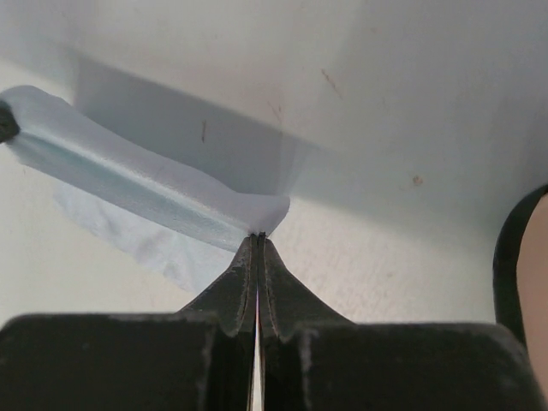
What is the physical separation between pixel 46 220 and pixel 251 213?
0.154 m

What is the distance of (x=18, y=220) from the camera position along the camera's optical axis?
9.30 inches

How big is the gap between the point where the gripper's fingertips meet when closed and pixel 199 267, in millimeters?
68

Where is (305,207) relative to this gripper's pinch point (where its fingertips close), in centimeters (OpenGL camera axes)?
(2.2, 1.6, -3.3)

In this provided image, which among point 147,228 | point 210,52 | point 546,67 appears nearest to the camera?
point 546,67

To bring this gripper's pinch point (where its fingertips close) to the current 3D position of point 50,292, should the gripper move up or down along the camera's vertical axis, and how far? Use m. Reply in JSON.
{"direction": "down", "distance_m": 0.042}

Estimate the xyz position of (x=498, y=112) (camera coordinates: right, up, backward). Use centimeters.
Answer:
(9.1, 3.8, -15.1)

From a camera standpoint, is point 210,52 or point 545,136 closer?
point 545,136

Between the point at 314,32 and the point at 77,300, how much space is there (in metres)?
0.217

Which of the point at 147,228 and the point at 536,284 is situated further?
the point at 147,228

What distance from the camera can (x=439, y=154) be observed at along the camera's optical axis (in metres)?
0.161

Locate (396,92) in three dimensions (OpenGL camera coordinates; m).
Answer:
(0.052, 0.049, -0.159)

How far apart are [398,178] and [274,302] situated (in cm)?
10.7

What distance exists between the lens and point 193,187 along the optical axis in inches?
6.33

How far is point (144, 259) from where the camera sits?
0.216m

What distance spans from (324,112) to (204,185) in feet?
0.210

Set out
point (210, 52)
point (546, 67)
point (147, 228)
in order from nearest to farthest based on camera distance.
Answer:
point (546, 67)
point (210, 52)
point (147, 228)

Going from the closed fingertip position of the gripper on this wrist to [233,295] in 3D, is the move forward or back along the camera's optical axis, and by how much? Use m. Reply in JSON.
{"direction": "back", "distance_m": 0.062}

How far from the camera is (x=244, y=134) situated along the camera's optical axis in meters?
0.182

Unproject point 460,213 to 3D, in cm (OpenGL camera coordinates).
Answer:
(8.2, -0.4, -16.4)

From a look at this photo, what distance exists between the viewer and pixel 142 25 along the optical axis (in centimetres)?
18.2

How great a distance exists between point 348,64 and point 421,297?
0.113 metres

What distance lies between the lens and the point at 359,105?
0.540 feet

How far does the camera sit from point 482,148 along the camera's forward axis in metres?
0.156

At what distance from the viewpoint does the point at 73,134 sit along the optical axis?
16.6cm

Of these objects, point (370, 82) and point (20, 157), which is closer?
point (370, 82)

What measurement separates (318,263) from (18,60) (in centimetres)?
20.6
